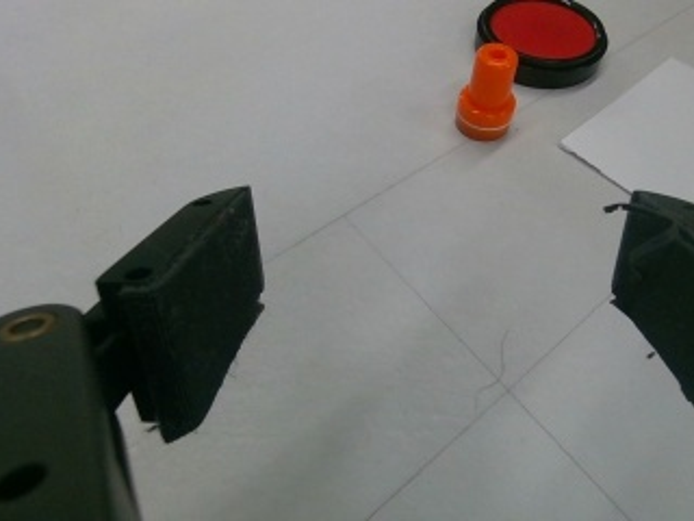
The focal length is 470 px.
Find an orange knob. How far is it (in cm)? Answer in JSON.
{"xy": [486, 107], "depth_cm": 20.6}
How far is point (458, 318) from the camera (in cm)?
16.7
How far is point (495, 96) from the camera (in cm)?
20.2
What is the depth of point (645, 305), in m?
0.093
